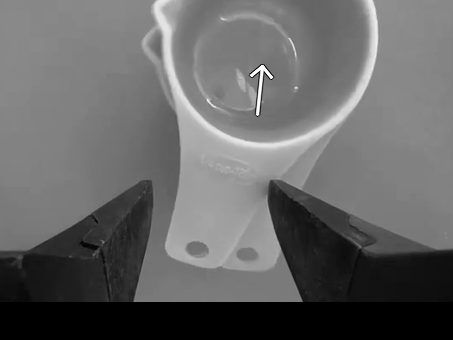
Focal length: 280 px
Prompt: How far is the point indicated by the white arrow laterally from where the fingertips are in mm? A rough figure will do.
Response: 25 mm to the right

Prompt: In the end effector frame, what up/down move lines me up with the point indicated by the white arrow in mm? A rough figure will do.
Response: 46 mm up

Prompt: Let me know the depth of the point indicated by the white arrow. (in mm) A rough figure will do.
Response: Approx. 139 mm

